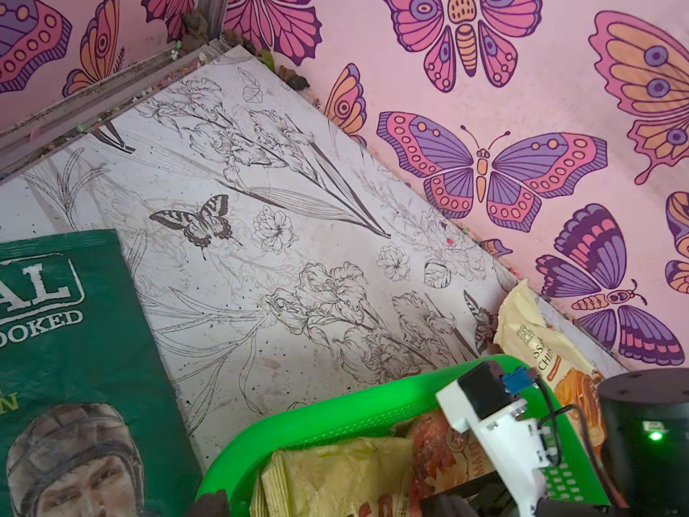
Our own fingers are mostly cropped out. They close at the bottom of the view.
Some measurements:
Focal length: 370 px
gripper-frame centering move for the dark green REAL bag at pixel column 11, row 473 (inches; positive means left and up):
[7.9, -4.1]
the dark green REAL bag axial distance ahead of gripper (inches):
3.9
